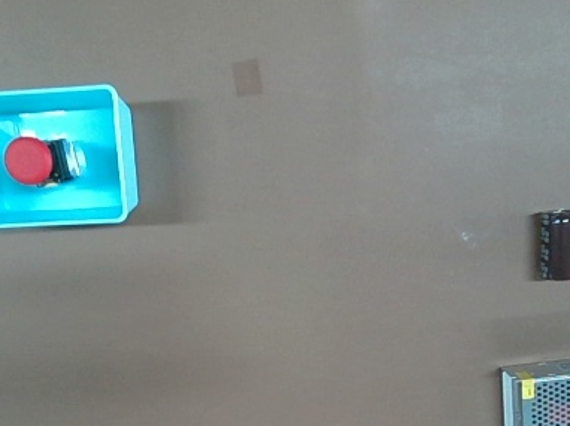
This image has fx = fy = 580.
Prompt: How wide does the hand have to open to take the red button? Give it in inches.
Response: About 1.4 in.

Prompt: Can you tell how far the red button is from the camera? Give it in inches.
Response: I'd estimate 18.0 in.

